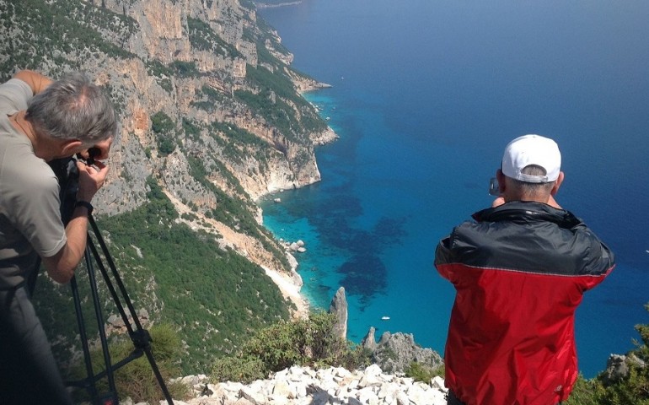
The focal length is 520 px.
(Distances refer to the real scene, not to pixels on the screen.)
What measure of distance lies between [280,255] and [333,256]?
15.2ft

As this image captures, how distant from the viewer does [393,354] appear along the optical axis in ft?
53.9

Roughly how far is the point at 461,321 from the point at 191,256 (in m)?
20.3

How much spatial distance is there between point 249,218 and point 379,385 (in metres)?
29.0

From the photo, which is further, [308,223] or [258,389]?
[308,223]

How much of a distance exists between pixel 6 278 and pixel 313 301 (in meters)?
27.0

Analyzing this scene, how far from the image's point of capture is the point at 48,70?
574 inches

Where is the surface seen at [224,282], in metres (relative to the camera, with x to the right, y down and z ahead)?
(-4.18, 3.33, 21.62)

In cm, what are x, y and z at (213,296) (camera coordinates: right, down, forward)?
(-413, 350, 1928)

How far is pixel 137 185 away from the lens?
68.9 ft

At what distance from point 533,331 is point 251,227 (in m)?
29.6

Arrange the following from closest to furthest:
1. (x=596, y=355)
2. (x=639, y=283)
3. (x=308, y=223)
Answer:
(x=596, y=355), (x=639, y=283), (x=308, y=223)

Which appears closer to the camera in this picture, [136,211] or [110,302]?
[110,302]

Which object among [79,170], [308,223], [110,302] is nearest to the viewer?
[79,170]

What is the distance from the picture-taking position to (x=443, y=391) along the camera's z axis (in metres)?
4.04

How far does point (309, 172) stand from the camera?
4481 centimetres

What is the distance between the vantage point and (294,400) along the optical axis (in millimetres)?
3594

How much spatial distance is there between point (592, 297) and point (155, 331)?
30.4 metres

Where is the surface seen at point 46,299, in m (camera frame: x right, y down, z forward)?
(-0.90, 0.31, 1.68)

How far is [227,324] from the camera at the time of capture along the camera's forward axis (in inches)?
717

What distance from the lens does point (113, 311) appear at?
2.36 metres

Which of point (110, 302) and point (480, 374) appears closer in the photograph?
point (480, 374)

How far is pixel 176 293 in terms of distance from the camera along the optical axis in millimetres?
17234
